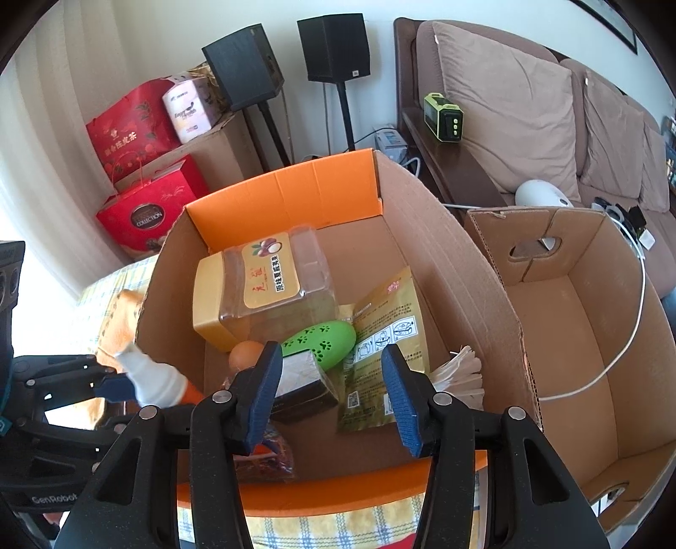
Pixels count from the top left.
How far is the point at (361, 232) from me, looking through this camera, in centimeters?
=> around 31 cm
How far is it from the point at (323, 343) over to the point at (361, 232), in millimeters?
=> around 158 mm
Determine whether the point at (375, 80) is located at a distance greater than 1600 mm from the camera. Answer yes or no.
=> no
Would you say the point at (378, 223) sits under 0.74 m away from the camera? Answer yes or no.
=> yes
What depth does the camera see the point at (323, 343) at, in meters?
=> around 0.20 m
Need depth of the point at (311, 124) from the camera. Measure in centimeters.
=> around 81 cm
